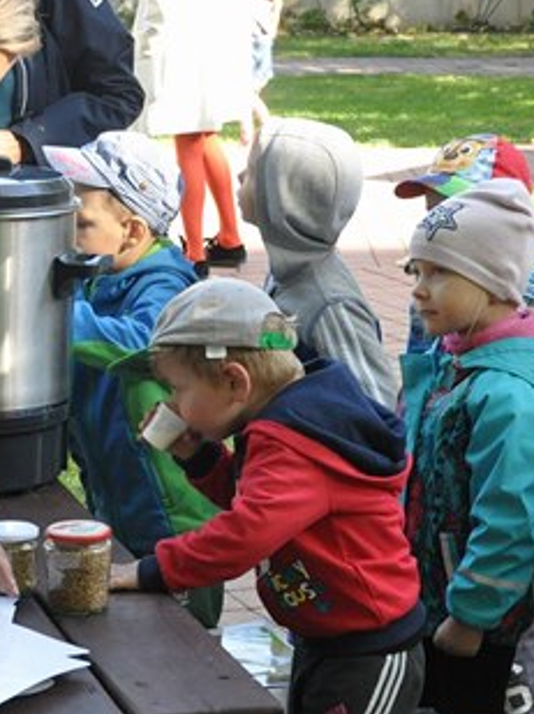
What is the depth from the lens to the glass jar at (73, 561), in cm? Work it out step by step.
Opposite edges: (77, 519), (77, 615)
Real span parallel to the image plane ~ 14.5 cm
Apparent span = 615 - 519 = 96 px
Focal length ~ 1840 px
Depth = focal length * real span / apparent span = 1840 * 14.5 / 96 = 277.9 cm
